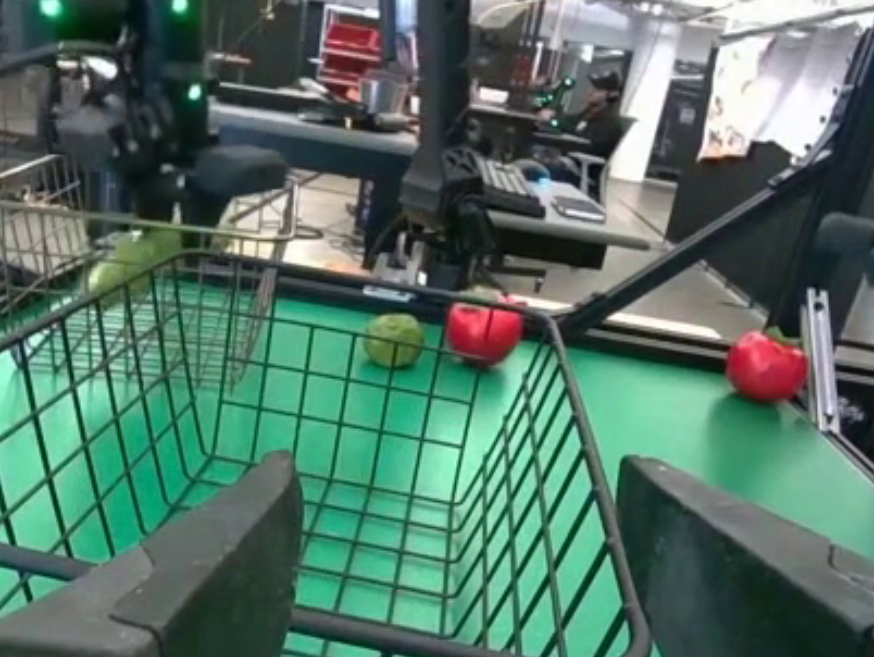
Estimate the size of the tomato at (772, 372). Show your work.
Physical span ~ 7.1 cm
Edges: (730, 354), (803, 386)
Apparent span = sqrt((803 - 730)**2 + (386 - 354)**2) = 80 px
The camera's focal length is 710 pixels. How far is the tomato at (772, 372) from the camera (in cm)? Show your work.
Distance = focal length * physical span / apparent span = 710 * 7.1 / 80 = 63.0 cm
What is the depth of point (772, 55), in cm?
350.2
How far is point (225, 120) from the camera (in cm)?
107.6
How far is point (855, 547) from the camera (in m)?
0.45
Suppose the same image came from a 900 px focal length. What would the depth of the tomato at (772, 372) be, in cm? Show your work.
Distance = focal length * physical span / apparent span = 900 * 7.1 / 80 = 79.9 cm
